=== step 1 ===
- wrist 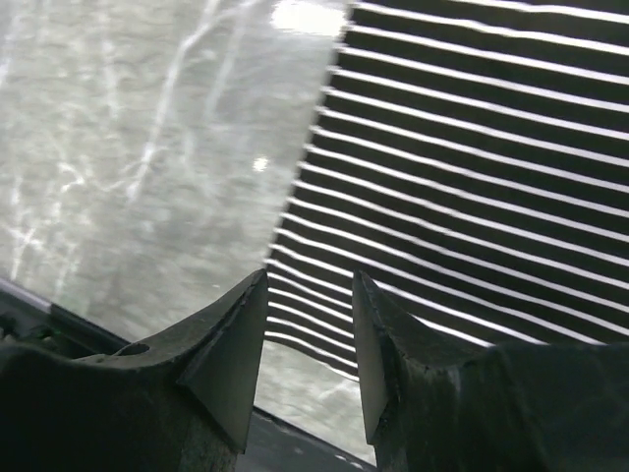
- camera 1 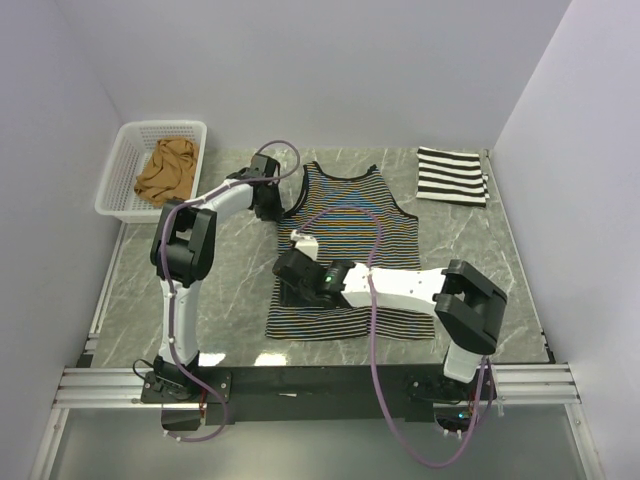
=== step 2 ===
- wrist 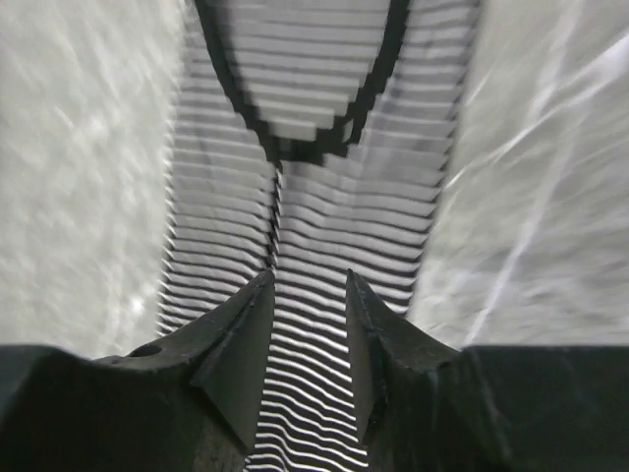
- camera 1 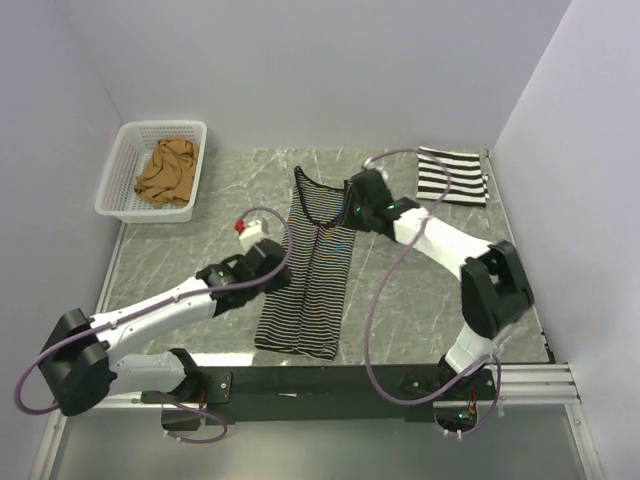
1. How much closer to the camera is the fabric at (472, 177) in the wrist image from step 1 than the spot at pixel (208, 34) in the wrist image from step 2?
98 mm
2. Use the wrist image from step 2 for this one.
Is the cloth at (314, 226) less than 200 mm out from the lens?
Nope
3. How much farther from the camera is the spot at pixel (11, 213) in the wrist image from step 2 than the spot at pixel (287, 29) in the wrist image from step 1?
203 mm
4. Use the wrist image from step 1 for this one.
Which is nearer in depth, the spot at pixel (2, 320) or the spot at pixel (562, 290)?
The spot at pixel (562, 290)
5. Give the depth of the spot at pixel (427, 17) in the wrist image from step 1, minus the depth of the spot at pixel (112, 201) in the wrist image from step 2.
-170 mm
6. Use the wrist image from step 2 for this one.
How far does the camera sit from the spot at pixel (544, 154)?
209 mm
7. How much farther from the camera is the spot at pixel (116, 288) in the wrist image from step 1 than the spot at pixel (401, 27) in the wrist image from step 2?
63 mm
